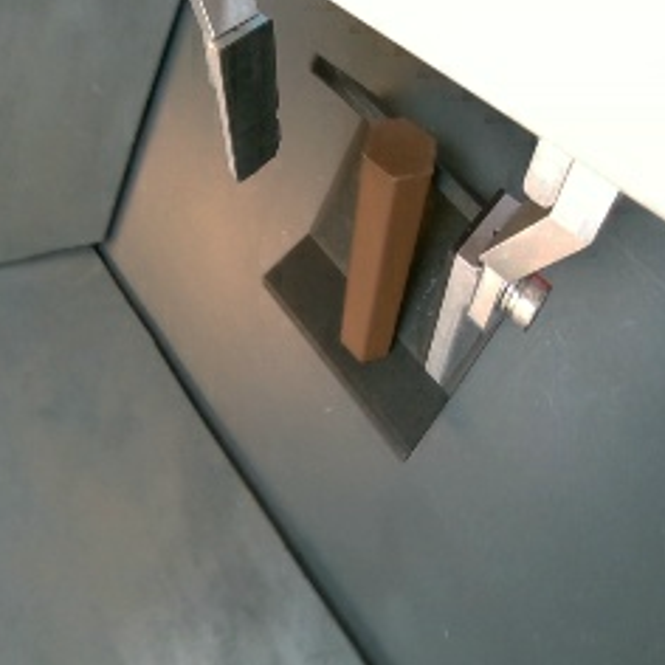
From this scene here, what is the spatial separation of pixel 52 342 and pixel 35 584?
0.479 ft

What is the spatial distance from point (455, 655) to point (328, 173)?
9.67 inches

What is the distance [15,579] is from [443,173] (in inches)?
13.93

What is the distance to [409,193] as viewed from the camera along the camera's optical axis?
182 millimetres

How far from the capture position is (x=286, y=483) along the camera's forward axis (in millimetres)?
331

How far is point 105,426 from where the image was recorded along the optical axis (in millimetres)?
346

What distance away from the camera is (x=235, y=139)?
0.153 m

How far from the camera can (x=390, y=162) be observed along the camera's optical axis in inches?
7.08

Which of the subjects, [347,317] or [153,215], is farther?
[153,215]

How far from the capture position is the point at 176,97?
34.1cm

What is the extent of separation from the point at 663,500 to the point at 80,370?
40.2 centimetres

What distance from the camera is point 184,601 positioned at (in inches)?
12.15

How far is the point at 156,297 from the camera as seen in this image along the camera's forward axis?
1.233 ft

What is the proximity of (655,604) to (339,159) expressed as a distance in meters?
0.251

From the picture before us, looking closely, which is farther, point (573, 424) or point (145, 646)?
point (145, 646)

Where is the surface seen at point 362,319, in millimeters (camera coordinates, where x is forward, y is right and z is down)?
(235, 16, -5)

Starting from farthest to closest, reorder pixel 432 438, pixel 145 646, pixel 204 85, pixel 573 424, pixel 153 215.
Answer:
pixel 153 215 > pixel 204 85 > pixel 145 646 > pixel 432 438 > pixel 573 424

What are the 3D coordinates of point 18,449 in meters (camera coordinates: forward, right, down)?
(0.338, -0.249, 0.070)

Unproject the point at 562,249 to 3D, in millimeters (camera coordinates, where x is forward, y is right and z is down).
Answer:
(93, 48, -13)

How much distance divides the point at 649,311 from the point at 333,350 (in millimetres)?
160

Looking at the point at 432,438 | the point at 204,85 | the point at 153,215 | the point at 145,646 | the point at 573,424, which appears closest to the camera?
the point at 573,424

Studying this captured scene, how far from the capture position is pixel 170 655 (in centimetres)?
29.8

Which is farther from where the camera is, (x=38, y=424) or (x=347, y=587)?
(x=38, y=424)
